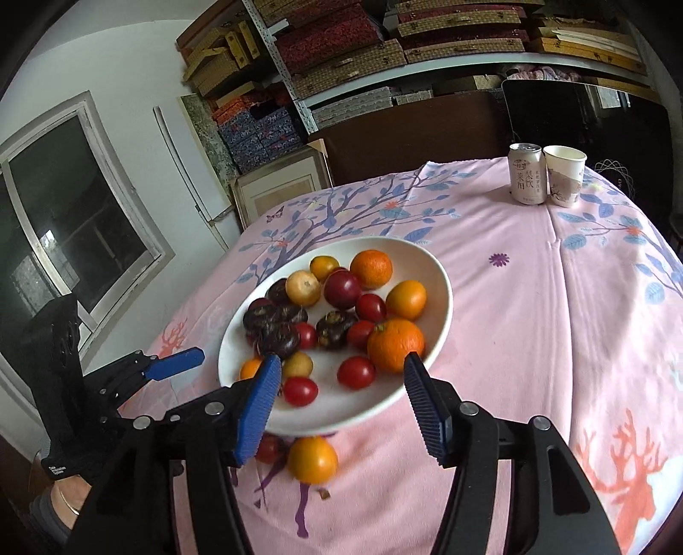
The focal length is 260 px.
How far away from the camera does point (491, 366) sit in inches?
7.37

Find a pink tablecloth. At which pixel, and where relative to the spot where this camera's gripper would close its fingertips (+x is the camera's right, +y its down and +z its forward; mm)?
(534, 299), offset (188, -28, 82)

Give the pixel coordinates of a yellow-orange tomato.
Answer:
(312, 459)

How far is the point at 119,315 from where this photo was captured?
2.991 ft

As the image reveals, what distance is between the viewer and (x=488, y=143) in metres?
0.857

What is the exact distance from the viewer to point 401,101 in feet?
3.089

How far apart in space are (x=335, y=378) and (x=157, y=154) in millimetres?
1529

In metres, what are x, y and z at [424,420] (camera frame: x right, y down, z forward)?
(0.030, 0.047, 0.085)

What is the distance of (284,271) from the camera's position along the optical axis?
36.3cm

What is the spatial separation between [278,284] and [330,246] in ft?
0.287

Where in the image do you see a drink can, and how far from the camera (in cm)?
[527,177], 29.6 cm

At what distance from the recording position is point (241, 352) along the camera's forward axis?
0.290m

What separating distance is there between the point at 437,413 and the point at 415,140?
1.183 metres

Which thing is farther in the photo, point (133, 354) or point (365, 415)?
point (133, 354)

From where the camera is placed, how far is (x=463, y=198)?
0.403 m

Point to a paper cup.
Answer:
(564, 175)

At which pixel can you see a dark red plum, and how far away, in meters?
(342, 288), 0.267 meters

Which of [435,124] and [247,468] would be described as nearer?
[247,468]

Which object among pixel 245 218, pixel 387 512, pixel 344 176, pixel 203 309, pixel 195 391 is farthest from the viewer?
pixel 245 218

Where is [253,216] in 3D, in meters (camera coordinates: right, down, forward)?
(-0.537, -0.443, 1.455)

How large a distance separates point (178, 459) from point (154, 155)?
61.95 inches

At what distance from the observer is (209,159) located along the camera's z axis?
1308mm
